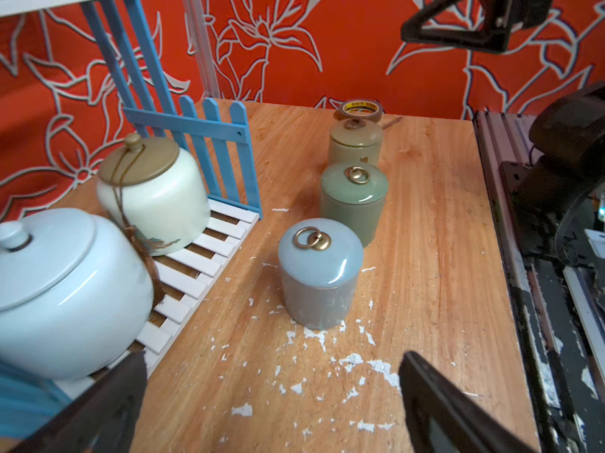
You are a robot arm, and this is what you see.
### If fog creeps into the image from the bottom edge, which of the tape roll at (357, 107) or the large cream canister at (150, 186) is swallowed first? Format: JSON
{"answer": "the large cream canister"}

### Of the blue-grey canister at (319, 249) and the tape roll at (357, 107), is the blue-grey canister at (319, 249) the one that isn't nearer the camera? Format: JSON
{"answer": "no"}

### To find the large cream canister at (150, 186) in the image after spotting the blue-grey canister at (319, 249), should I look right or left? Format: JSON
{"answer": "left"}

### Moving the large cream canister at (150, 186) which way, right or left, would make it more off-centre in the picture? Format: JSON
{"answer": "left"}

